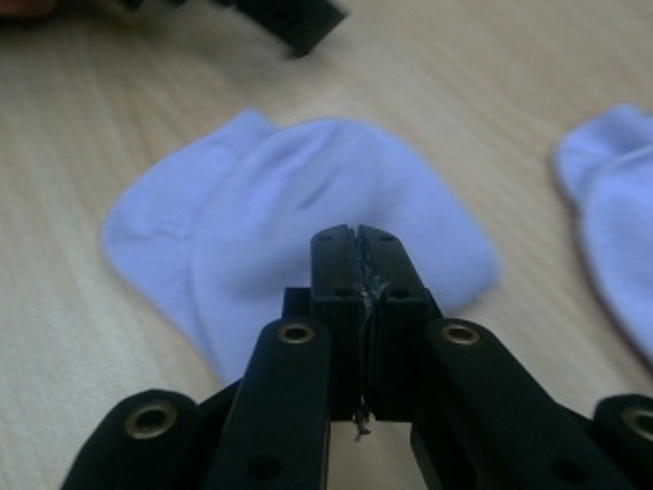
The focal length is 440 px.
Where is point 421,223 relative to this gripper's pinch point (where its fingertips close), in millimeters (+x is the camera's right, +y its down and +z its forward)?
(24, -15, 21)

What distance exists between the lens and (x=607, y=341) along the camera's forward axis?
0.132m

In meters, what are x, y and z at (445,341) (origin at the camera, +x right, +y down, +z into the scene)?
(0.019, 0.015, 0.071)

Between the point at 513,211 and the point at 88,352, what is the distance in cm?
13.7

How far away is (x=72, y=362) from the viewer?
0.383 ft

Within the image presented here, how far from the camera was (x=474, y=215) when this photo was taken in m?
0.147

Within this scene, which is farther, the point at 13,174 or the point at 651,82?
the point at 651,82

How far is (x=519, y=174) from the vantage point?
156mm

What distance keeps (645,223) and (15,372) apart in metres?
0.194

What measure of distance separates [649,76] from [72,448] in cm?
23.8

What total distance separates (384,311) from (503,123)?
11.8 centimetres

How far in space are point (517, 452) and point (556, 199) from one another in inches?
4.83

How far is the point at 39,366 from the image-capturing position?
0.116 metres

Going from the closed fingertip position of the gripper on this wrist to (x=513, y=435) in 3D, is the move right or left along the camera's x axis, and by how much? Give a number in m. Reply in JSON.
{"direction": "right", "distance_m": 0.018}

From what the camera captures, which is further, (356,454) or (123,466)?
(356,454)

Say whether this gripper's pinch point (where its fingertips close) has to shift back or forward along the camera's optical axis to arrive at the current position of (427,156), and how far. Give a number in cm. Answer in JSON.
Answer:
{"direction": "forward", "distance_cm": 4.3}

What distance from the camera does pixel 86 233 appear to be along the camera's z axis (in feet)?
0.439

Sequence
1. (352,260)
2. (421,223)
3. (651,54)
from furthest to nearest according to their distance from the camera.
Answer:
(651,54) > (421,223) > (352,260)

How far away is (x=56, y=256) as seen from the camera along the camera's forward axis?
130 mm

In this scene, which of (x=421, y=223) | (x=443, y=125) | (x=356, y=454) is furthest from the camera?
(x=443, y=125)

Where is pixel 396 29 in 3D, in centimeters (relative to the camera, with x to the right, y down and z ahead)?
(2.9, -8.9, 18.4)

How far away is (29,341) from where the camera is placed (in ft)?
0.389

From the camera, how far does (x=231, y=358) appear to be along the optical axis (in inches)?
4.08

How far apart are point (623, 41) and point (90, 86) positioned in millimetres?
215

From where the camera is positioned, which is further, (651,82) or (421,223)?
(651,82)

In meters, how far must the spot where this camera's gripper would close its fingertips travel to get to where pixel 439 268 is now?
0.032

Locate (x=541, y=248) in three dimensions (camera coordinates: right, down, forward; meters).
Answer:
(0.068, 0.001, 0.144)
